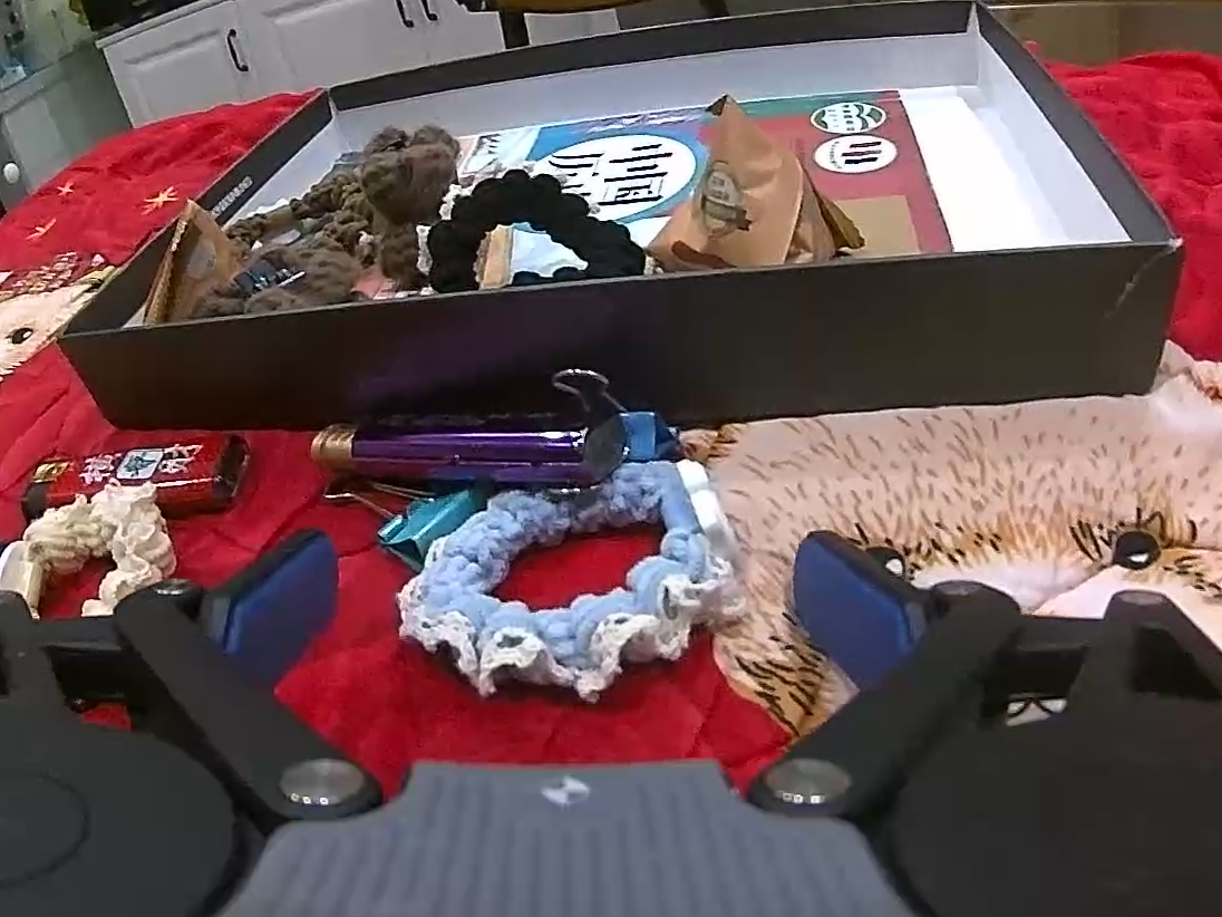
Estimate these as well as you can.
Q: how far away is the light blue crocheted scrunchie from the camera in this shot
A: 15.7cm
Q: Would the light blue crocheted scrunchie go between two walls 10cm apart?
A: Yes
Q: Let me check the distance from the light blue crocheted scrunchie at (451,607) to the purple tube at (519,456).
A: 3.9cm
